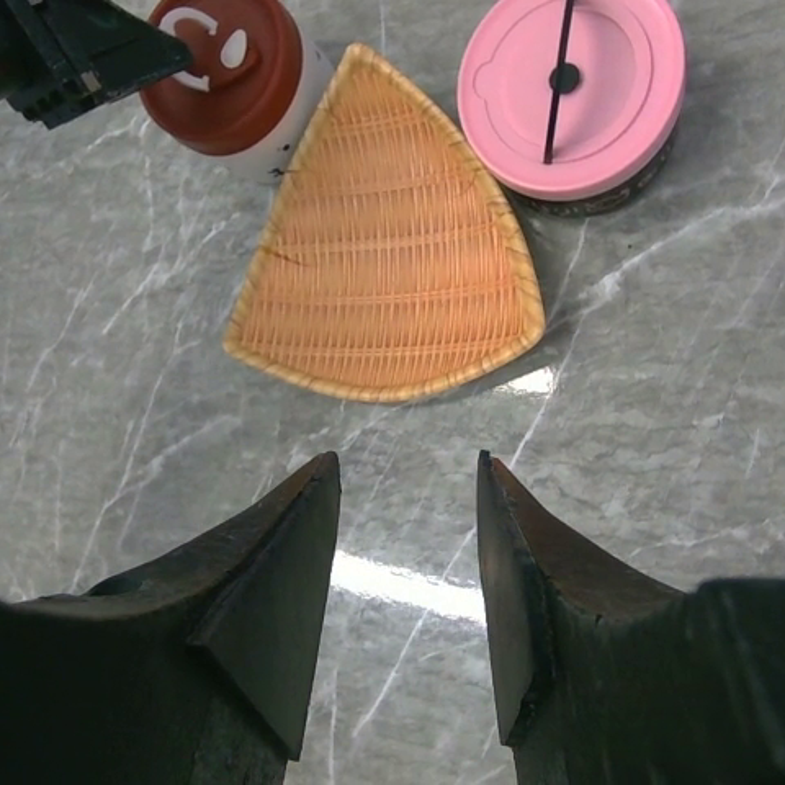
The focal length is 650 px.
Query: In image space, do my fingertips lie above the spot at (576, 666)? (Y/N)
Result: Y
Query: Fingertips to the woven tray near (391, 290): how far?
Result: 31.8 centimeters
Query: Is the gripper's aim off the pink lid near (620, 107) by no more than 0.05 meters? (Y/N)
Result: N
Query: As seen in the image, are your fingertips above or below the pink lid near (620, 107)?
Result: below
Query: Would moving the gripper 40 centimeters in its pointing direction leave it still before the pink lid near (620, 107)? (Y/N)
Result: N
